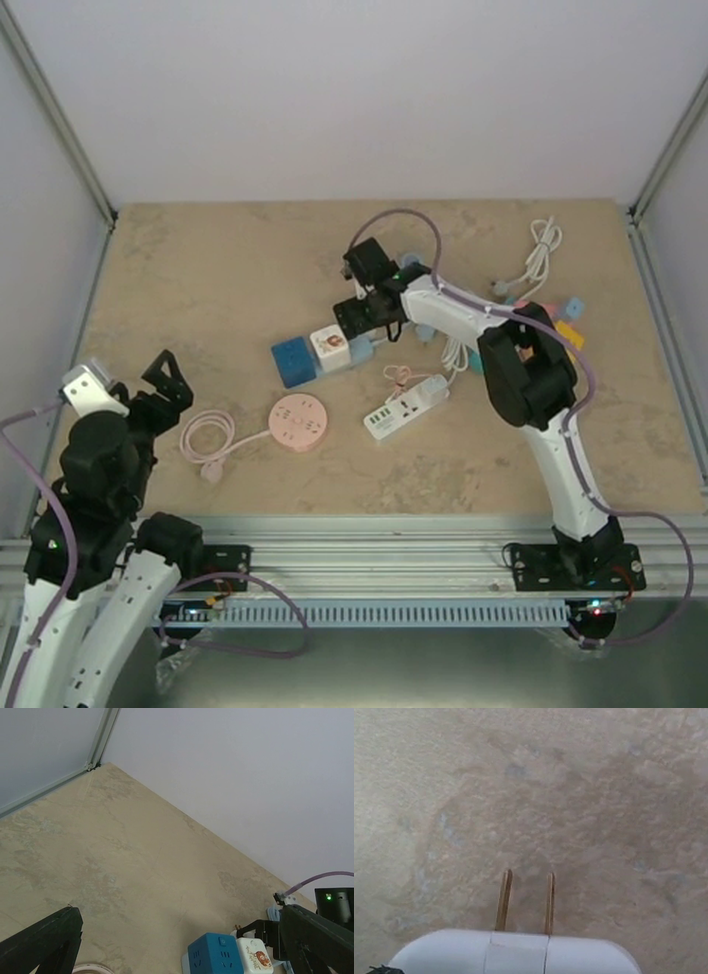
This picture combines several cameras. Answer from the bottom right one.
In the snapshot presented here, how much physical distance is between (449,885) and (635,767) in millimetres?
61

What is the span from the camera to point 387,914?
0.12 metres

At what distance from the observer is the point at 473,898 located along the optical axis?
11.7 centimetres

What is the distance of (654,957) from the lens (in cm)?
10.8

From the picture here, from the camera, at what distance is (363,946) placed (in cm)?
12.2

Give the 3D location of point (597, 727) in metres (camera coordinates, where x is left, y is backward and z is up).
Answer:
(-0.018, -0.114, 0.031)

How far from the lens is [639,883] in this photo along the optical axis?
0.360 feet

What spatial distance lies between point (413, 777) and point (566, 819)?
45 millimetres

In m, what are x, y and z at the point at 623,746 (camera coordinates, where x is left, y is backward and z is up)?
(-0.026, -0.112, 0.026)

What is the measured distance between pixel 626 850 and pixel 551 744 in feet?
0.12

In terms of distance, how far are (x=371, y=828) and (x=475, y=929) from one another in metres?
0.04

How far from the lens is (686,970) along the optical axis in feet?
0.35

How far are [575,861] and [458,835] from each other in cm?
3.3

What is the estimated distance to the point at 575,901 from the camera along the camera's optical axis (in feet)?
0.37

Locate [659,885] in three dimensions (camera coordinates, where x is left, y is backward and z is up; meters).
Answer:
(-0.035, -0.109, -0.012)

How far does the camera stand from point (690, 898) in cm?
10.7

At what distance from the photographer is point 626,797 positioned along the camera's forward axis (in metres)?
0.11

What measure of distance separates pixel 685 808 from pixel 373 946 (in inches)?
3.73
